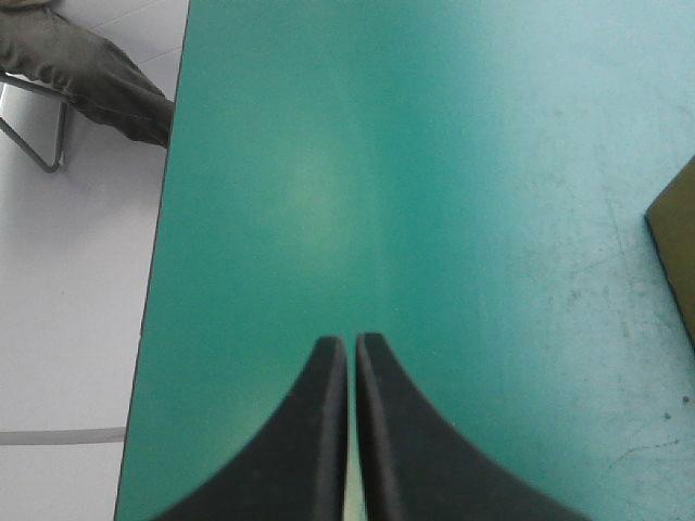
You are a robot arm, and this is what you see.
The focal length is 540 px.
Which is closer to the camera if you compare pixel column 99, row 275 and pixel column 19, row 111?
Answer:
pixel column 99, row 275
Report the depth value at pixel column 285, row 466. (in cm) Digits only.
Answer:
7.0
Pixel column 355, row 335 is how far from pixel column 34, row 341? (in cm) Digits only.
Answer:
140.5
